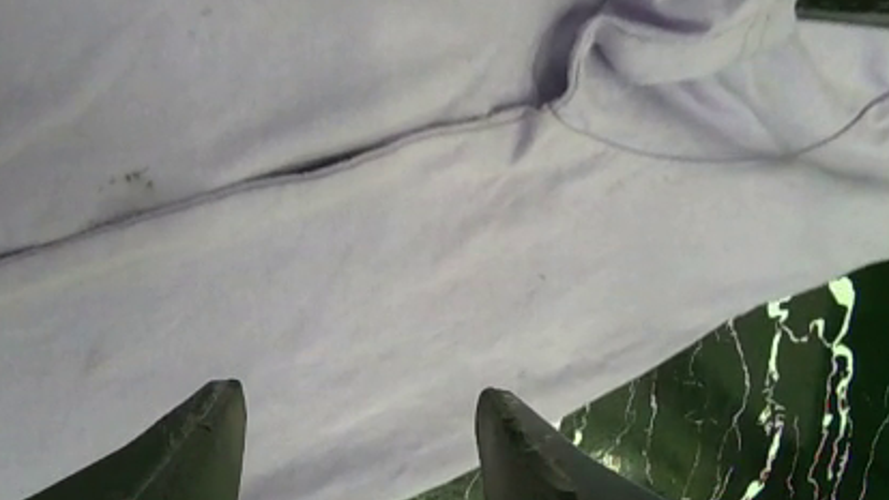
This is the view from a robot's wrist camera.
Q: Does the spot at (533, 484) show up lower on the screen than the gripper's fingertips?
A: Yes
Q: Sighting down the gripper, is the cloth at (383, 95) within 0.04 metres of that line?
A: Yes
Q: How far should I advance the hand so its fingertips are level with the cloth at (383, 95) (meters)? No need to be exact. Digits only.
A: 0.12
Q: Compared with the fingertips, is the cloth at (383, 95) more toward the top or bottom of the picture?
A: Top
